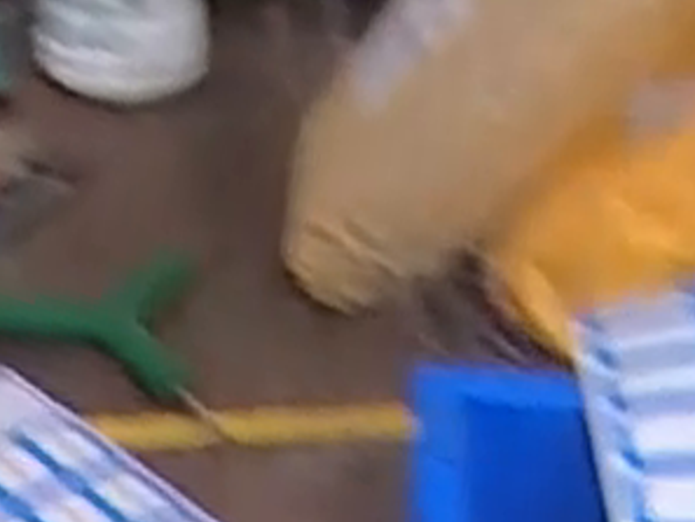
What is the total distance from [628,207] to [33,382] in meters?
0.185

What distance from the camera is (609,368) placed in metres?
0.454

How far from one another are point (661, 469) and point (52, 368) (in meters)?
0.220

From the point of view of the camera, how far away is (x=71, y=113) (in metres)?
0.751

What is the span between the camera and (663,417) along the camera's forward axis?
436 mm

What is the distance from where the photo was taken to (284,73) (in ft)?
2.414

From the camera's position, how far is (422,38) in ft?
2.139

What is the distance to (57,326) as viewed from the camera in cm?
59.4

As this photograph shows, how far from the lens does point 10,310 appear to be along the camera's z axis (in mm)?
598

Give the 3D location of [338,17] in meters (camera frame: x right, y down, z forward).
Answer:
(-0.004, -0.103, 0.790)

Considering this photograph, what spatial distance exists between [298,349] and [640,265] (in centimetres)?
11.7

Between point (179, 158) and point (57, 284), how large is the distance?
11.4 cm

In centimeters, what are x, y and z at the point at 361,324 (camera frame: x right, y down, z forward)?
(0.4, 2.1, 62.5)

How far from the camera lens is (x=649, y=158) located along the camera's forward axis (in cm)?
57.7

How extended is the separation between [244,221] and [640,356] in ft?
0.713

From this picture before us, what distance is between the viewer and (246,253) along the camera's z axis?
63.7cm

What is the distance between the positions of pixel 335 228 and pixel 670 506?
21.6cm

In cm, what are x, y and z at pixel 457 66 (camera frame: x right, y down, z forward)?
(3.6, -6.5, 63.1)
